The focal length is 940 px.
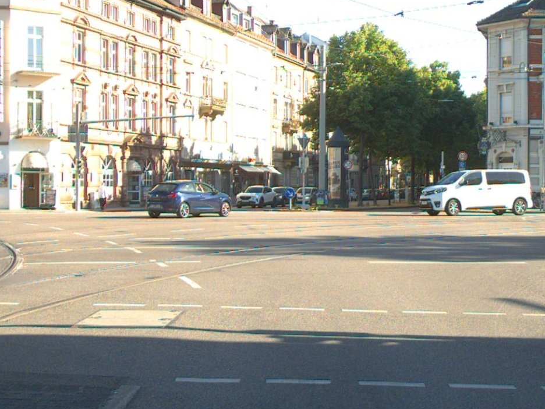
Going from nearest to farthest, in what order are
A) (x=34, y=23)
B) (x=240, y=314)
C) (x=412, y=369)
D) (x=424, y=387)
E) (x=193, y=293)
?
(x=424, y=387), (x=412, y=369), (x=240, y=314), (x=193, y=293), (x=34, y=23)

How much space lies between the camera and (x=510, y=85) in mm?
57679

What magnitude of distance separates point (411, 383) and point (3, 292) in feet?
22.9

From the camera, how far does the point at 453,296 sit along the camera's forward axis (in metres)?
12.1

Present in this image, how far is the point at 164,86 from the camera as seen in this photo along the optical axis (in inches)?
2907

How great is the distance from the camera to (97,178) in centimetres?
6426

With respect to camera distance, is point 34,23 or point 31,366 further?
point 34,23

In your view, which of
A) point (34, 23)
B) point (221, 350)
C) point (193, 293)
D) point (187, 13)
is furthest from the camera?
point (187, 13)

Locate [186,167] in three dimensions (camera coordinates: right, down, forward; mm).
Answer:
(-7074, -2895, 77820)

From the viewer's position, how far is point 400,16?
77.2 feet

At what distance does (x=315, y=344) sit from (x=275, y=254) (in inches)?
373

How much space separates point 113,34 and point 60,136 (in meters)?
10.3

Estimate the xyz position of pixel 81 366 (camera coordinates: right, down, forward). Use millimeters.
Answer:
(-1475, 1196, 7420)

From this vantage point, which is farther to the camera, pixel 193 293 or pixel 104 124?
pixel 104 124

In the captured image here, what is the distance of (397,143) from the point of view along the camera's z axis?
79.3 m

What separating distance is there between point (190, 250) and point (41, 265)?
388 cm

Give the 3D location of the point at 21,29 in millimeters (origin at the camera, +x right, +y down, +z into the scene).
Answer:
(-15250, -10168, 58132)

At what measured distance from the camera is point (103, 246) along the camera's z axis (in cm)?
2040

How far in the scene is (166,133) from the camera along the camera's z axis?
74440 millimetres

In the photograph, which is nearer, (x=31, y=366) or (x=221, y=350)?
(x=31, y=366)

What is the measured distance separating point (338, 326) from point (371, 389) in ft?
9.14

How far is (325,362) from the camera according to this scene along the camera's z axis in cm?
773

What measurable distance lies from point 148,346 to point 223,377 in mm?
1303
